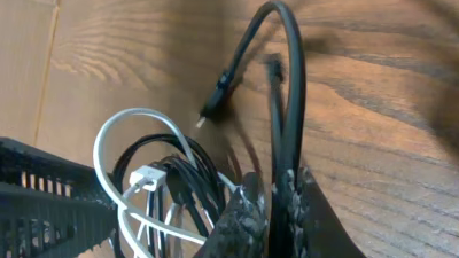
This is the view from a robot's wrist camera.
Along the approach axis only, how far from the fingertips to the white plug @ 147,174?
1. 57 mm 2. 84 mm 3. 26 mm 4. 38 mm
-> 2.
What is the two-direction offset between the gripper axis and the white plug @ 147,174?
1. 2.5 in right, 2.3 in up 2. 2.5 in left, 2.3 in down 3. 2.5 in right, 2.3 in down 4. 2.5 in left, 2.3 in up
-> 2.
